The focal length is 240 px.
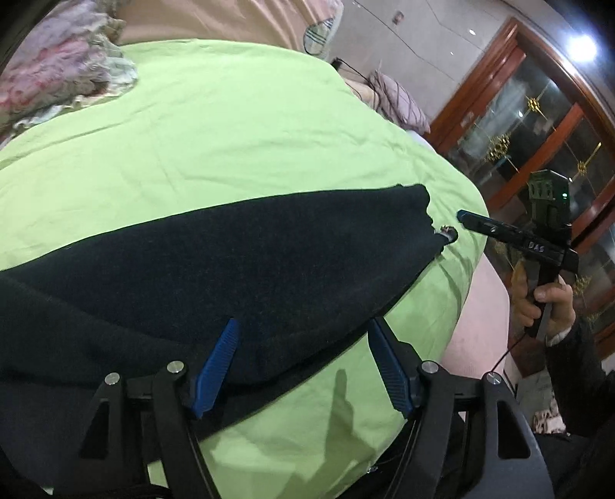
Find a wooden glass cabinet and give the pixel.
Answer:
(538, 127)

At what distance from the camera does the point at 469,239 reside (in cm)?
34.0

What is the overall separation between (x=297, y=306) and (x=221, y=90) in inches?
13.81

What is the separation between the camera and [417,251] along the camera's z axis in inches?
8.73

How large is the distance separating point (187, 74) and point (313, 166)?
0.298m

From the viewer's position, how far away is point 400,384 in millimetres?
71

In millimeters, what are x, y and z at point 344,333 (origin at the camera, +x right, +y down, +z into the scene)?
(30, 53, 157)

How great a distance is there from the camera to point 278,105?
0.322 meters

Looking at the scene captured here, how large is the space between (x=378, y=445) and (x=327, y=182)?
26.4 cm

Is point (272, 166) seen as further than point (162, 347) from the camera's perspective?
Yes

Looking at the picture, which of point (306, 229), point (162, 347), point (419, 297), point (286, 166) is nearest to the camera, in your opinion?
point (162, 347)

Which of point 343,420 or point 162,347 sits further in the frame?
point 343,420

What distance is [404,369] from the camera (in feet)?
0.243

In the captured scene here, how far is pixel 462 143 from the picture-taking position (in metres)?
1.521

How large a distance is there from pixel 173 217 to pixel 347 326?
14.7 cm

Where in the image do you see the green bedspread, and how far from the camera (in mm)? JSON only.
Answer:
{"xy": [230, 130], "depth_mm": 248}

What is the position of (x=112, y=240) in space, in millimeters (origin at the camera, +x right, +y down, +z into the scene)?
(-133, -13, 126)

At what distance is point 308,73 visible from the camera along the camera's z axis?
0.478 m

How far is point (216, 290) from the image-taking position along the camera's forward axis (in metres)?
0.142
